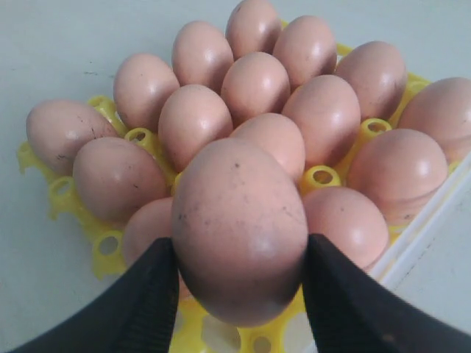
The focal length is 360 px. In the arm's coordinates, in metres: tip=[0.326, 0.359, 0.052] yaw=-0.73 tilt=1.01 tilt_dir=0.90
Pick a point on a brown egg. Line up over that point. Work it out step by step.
Brown egg: at (239, 227)
Where the gripper would land: (238, 263)
Gap right in the picture ≈ 0.002 m
Gap up in the picture ≈ -0.002 m
Picture right, in the arm's axes = (cos(yaw), sin(yaw)) = (cos(-0.73), sin(-0.73)) = (0.745, -0.667)
Picture up, in the arm's axes = (-sin(yaw), cos(yaw)) = (0.667, 0.745)
Move = gap right × picture right + gap up × picture up = 0.002 × (0.745, -0.667) + (-0.002) × (0.667, 0.745) = (0.000, -0.003) m
Target = tip + move = (0.326, 0.359) + (0.000, -0.003) = (0.326, 0.356) m
Length of the move = √(0.000² + (-0.003)²) = 0.003 m
Lined up already (within 0.02 m)? 0.003 < 0.02, so yes
